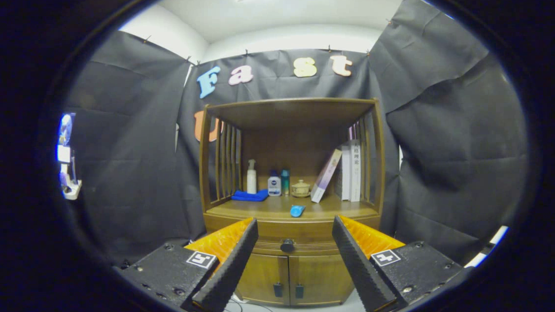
1. Check if the blue cloth at pixel <250, 196> is closer to camera than the dark round knob at pixel <287, 245>. (Y/N)
N
2. Does the countertop at pixel <281, 208> lie farther from the camera than the white pump bottle at pixel <252, 175>? (Y/N)
N
3. From the dark round knob at pixel <287, 245>, how far is the small lidded pot at pixel <300, 188> (cm)? Digits only.
33.8
4. how far the blue cloth at pixel <250, 196> from the white pump bottle at pixel <252, 175>
Use cm. Digits only.
13.5
5. How far away does the small lidded pot at pixel <300, 188> sit from the point where this was shot (cm)? Digits only.
66.4
